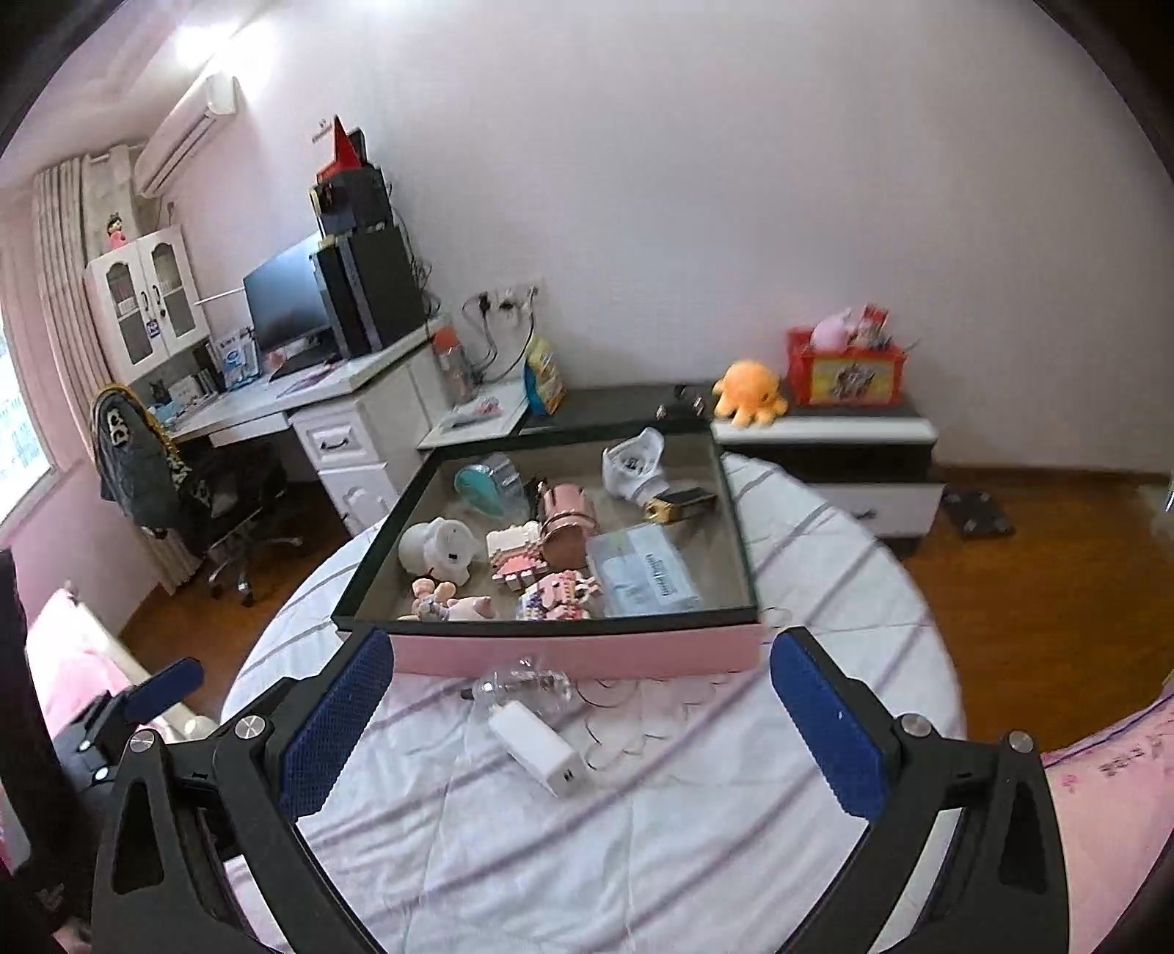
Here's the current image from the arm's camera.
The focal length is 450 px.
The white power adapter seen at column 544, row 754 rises 3.4 centimeters from the bed.
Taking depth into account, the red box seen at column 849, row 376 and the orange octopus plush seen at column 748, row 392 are 31.1 centimeters apart.
